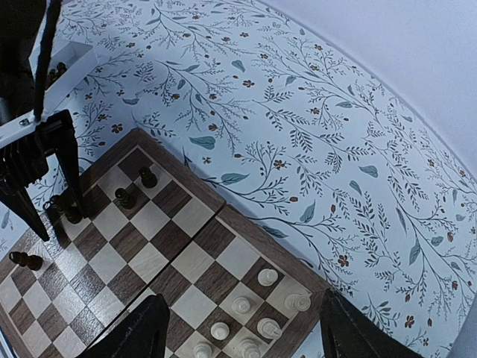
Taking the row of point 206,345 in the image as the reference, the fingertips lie above it.
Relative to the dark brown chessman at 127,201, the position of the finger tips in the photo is lower.
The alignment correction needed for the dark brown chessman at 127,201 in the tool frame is 11cm left and 3cm down.
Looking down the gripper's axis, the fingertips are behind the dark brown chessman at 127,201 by 13cm.
